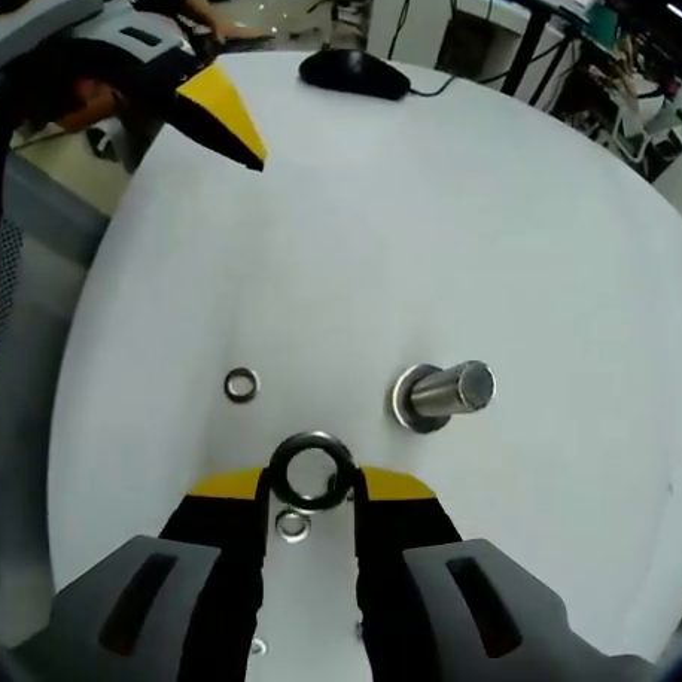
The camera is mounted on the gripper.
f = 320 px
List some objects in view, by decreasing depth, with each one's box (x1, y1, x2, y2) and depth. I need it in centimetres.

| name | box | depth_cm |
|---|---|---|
| black computer mouse | [299, 49, 411, 100] | 22.2 |
| small metal ring | [274, 508, 311, 544] | 14.7 |
| small metal ring | [390, 365, 451, 433] | 14.5 |
| metal cylinder | [408, 360, 496, 418] | 9.7 |

